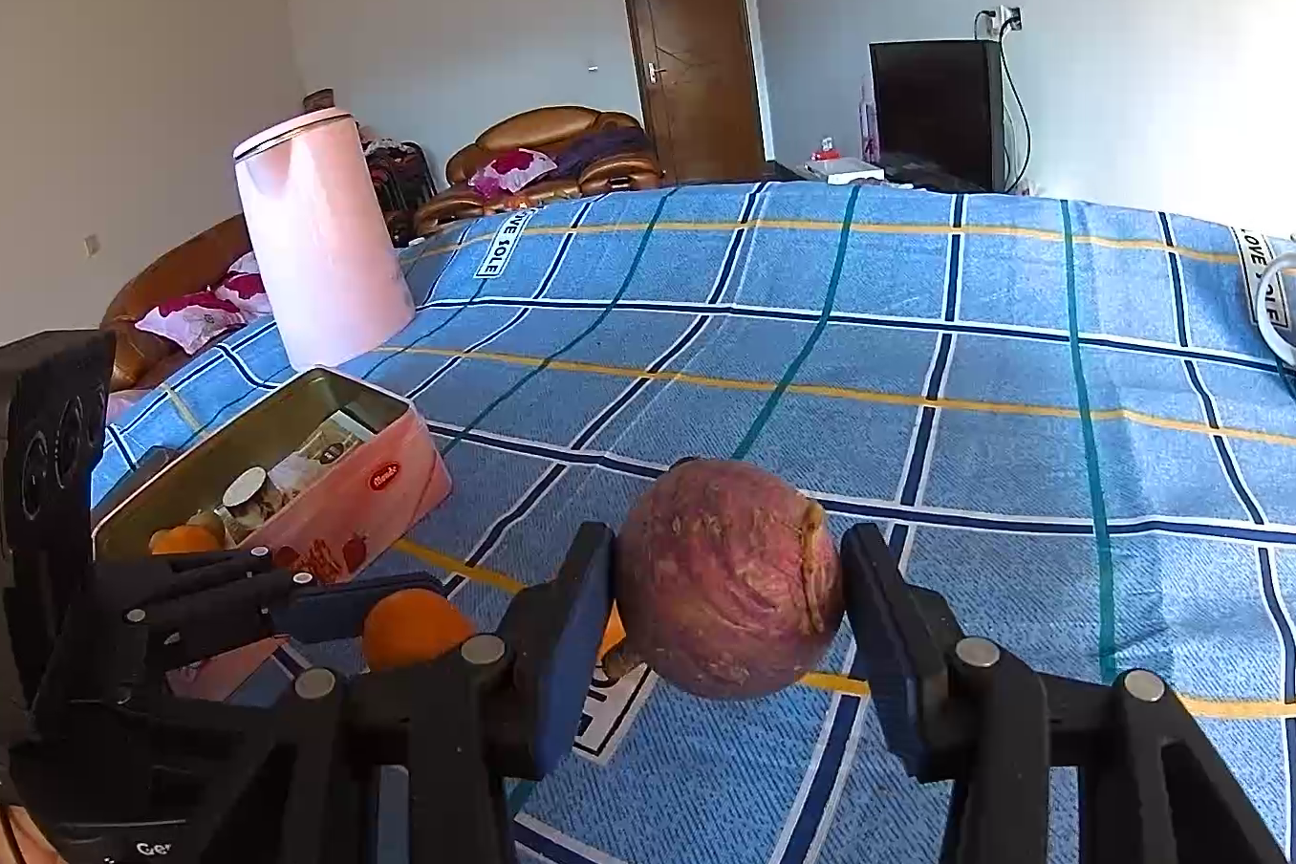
Input: When painting this scene from back to front, would the pink kettle be painted after the reddish-brown round fruit @ (730, 578)?
Output: no
Input: If a scanner read the photo column by column starting from the left, which would it reach first: the pink kettle or the reddish-brown round fruit @ (730, 578)?
Output: the pink kettle
Input: In standard pixel coordinates, does the reddish-brown round fruit @ (730, 578) have a smaller x-coordinate than the pink kettle?
Output: no
Input: If this image were a map with north pointing down, which of the reddish-brown round fruit @ (730, 578) or the pink kettle would lie further north?
Output: the reddish-brown round fruit
Input: If the pink kettle and the reddish-brown round fruit @ (730, 578) were towed in a line straight toward the camera, would the pink kettle be in front?
Output: no
